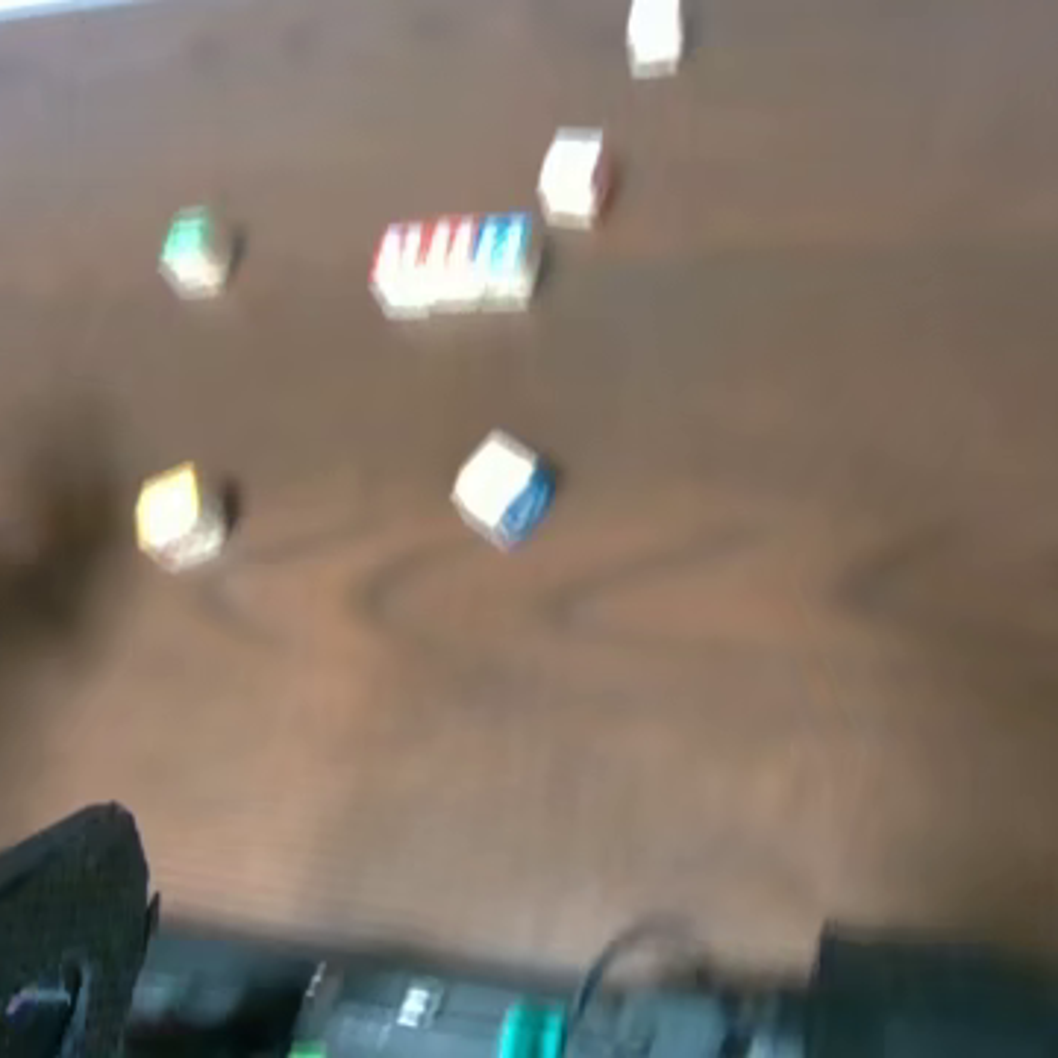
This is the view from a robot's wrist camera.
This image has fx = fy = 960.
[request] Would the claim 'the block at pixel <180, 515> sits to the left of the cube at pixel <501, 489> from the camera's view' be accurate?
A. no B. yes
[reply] B
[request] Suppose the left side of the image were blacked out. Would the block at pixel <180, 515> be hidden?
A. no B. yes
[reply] B
